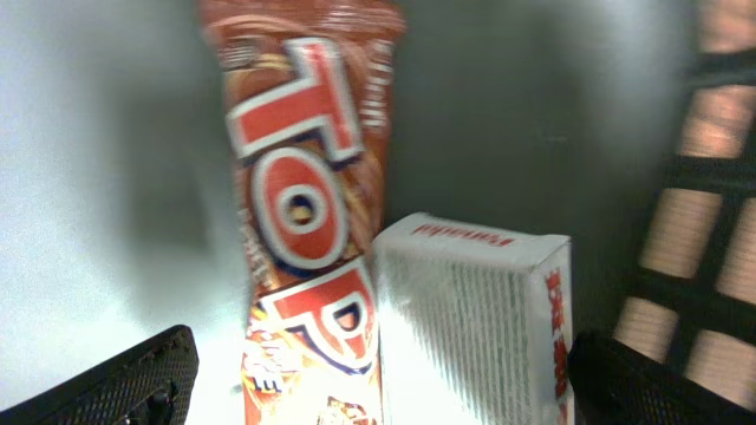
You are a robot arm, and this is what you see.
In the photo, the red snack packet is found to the left of the gripper.
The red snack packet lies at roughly 9.7 cm from the camera.
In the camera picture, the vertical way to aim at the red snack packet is up.
